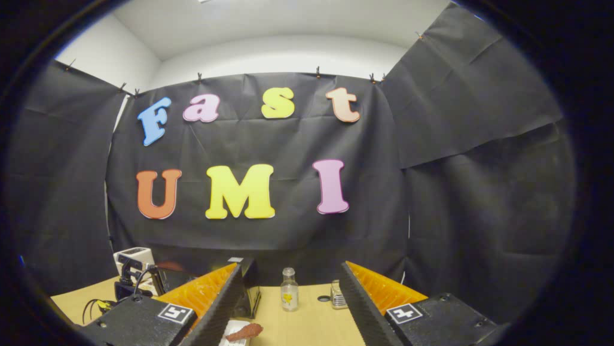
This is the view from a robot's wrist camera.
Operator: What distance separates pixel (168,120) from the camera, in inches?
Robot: Maybe 36.6 in.
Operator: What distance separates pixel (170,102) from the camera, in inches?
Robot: Maybe 37.3 in.
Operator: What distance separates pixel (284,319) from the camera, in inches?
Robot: Maybe 17.4 in.
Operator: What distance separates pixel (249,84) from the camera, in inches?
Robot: Maybe 42.7 in.
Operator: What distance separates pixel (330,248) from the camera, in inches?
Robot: Maybe 34.9 in.
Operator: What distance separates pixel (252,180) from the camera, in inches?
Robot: Maybe 37.1 in.
